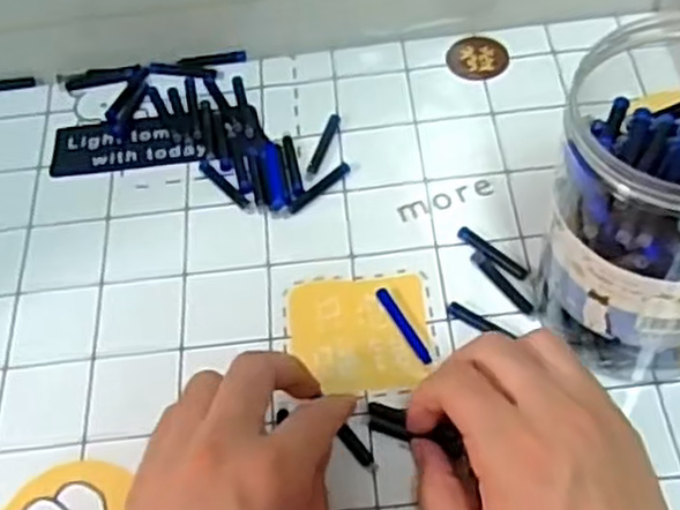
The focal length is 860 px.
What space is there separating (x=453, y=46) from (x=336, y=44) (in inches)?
3.20

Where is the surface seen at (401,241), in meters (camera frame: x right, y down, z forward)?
(0.035, -0.008, 0.496)

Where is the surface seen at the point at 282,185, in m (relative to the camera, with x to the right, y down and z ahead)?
(-0.034, -0.041, 0.514)

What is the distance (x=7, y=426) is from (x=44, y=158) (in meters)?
0.191

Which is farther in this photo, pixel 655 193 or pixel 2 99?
pixel 2 99

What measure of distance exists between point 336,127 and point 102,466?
0.251 meters

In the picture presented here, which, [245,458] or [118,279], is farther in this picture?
[118,279]

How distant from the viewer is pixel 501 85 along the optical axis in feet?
1.835

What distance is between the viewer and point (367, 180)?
1.712ft

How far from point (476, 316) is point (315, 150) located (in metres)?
0.158

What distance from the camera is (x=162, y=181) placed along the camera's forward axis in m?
0.540

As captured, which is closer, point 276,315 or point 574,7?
point 276,315

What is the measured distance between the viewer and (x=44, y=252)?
0.517m

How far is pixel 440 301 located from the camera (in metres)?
0.467

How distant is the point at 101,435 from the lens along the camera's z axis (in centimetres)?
43.9

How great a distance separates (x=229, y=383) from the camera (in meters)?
0.372

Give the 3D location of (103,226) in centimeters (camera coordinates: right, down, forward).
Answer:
(-14.3, -1.7, 52.5)

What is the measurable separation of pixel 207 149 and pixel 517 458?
30.0 cm

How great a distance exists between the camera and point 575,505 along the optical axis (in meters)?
0.332

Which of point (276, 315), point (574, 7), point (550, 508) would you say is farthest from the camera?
point (574, 7)

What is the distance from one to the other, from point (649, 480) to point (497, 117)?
0.257 meters

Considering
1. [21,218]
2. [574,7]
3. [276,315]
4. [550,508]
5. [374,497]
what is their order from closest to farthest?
[550,508], [374,497], [276,315], [21,218], [574,7]

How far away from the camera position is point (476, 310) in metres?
0.458
